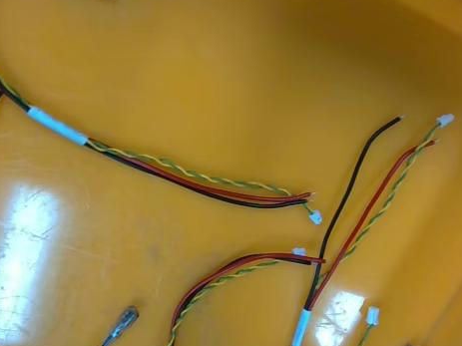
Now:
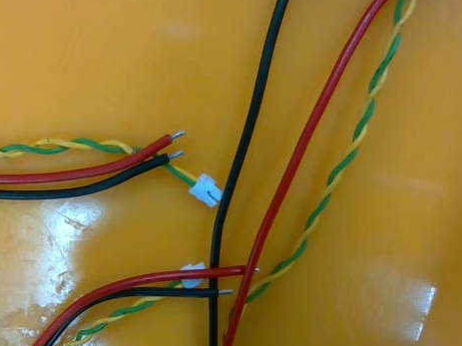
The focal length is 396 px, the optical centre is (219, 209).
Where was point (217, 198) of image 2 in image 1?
[320, 221]
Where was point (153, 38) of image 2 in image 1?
[313, 152]
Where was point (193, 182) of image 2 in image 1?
[312, 213]
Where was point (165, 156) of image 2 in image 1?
[305, 200]
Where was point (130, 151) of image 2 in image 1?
[289, 194]
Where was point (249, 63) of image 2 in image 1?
[347, 170]
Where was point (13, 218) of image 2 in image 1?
[225, 212]
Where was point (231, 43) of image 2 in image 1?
[343, 160]
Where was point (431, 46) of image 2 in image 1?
[416, 178]
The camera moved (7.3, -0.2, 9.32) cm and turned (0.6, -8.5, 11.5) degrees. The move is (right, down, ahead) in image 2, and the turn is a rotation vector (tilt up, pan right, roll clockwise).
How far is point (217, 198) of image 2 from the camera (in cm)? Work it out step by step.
In image 1: (320, 221)
Lens distortion: small
With the camera's turn undone = (320, 221) rotated by (-0.6, 8.5, -11.5) degrees = (386, 198)
Shift in x = 386 − 217 = 169 px
Pixels from centre = 386 − 219 = 167 px
Depth = (focal length × move right − pixels from centre × move ahead) ÷ shift = (396 × 7.3 − 167 × 9.32) ÷ 169 = (2890.8 − 1556.44) ÷ 169 = 1334.36 ÷ 169 = 7.9 cm
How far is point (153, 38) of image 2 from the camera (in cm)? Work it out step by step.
In image 1: (313, 152)
Lens distortion: small
With the camera's turn undone = (313, 152) rotated by (-0.6, 8.5, -11.5) degrees = (363, 129)
Shift in x = 363 − 153 = 210 px
Pixels from centre = 363 − 219 = 144 px
Depth = (focal length × move right − pixels from centre × move ahead) ÷ shift = (396 × 7.3 − 144 × 9.32) ÷ 210 = (2890.8 − 1342.08) ÷ 210 = 1548.72 ÷ 210 = 7.4 cm
